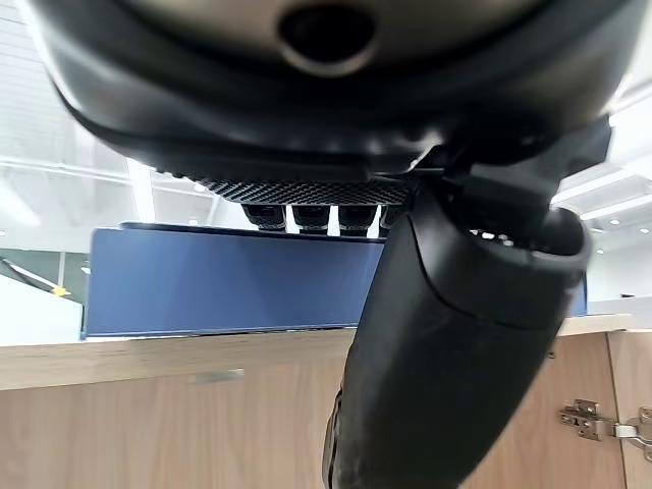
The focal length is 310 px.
Question: Which is more close to camera, the spot at x=226, y=268 or the spot at x=557, y=421?
Options: the spot at x=557, y=421 | the spot at x=226, y=268
Answer: the spot at x=226, y=268

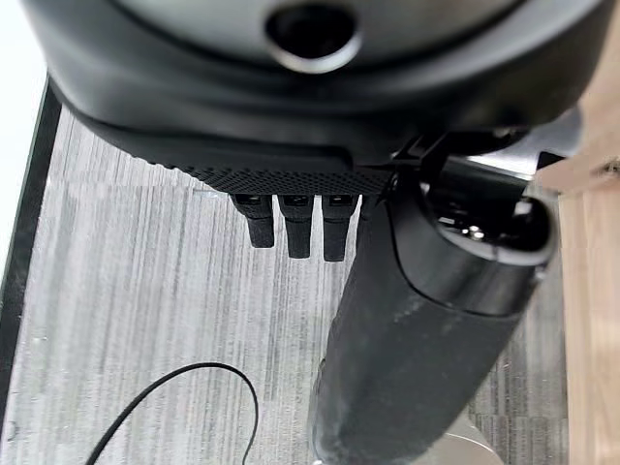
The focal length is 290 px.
Question: Which is more close to camera, the spot at x=565, y=294 or the spot at x=383, y=337?
Options: the spot at x=383, y=337 | the spot at x=565, y=294
Answer: the spot at x=383, y=337

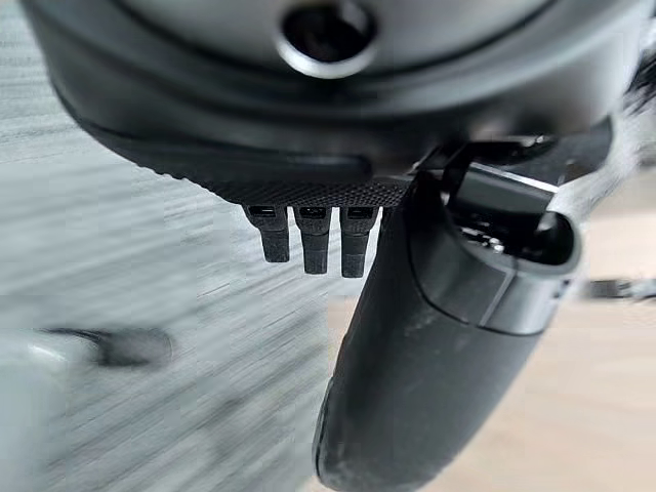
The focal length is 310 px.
Question: Which is more close to camera, the spot at x=556, y=50 or the spot at x=362, y=374?
Options: the spot at x=362, y=374 | the spot at x=556, y=50
Answer: the spot at x=556, y=50

